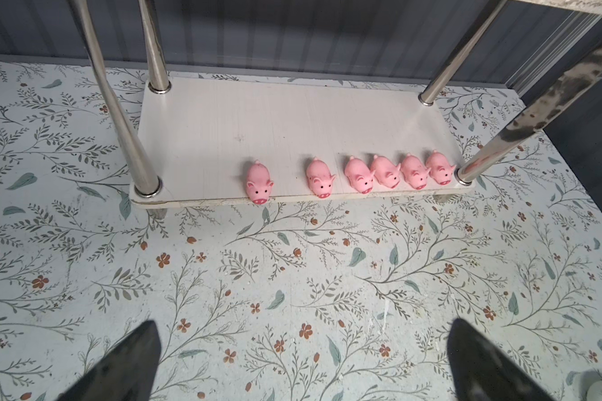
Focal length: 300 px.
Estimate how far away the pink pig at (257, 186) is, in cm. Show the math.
True span ≈ 4.3 cm
Opposite edges: (252, 201), (265, 166)
Span in pixels = √((265 - 252)² + (201 - 166)²) = 37 px
Distance from the camera = focal length × true span / span in pixels = 300 × 4.3 / 37 = 34.9 cm
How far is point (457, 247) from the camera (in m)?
0.490
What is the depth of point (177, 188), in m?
0.366
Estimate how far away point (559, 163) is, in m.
0.664
